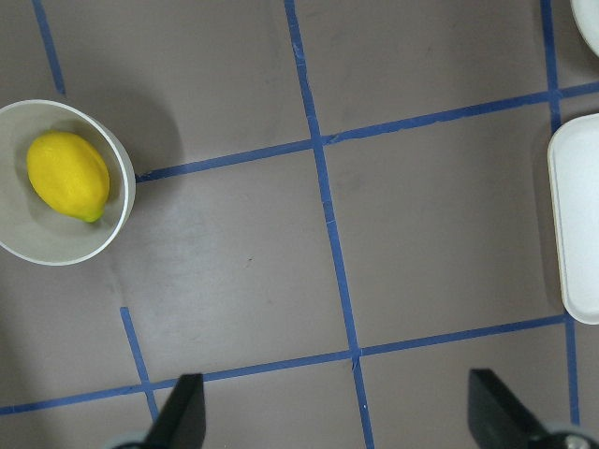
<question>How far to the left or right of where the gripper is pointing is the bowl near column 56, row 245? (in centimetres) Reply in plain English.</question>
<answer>I need to move sideways to line up with the bowl near column 56, row 245, and the move is 25.4 cm to the left.</answer>
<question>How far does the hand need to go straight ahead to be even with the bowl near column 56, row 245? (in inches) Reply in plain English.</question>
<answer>Along the tool axis, the bowl near column 56, row 245 sits beyond the tool tip by 10.6 in.</answer>
